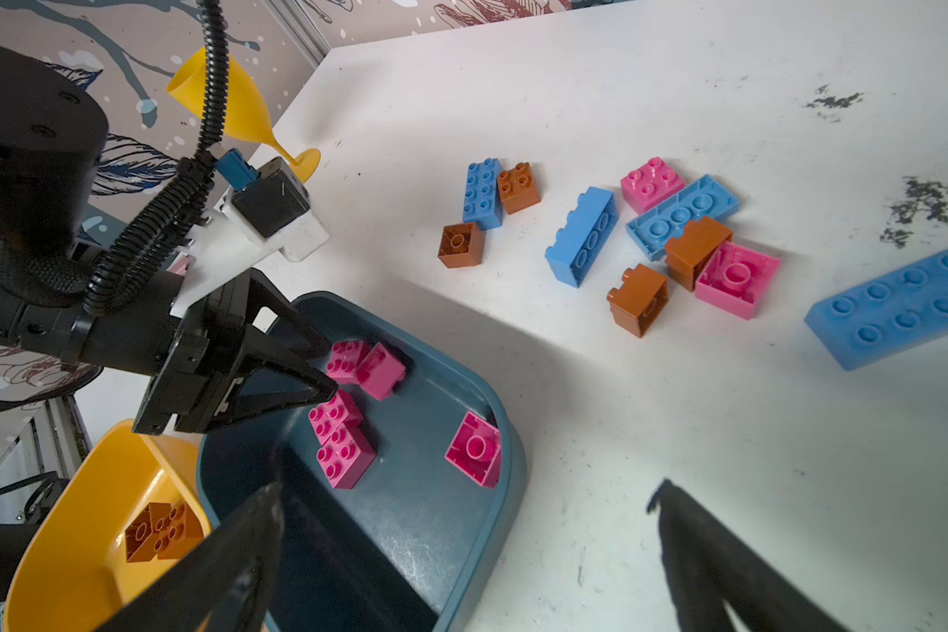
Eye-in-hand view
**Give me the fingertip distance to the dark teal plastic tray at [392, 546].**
approximately 207 millimetres

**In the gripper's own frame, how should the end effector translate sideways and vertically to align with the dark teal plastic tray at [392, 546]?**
left by 52 millimetres / down by 176 millimetres

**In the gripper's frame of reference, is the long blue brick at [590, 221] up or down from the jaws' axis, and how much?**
up by 6 millimetres

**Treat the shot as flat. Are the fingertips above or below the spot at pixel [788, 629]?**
above

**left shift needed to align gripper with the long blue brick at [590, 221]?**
nope

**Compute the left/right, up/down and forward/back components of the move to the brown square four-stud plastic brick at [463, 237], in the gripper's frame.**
left by 3 millimetres / down by 26 millimetres / forward by 258 millimetres

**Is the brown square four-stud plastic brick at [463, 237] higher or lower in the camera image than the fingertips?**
higher

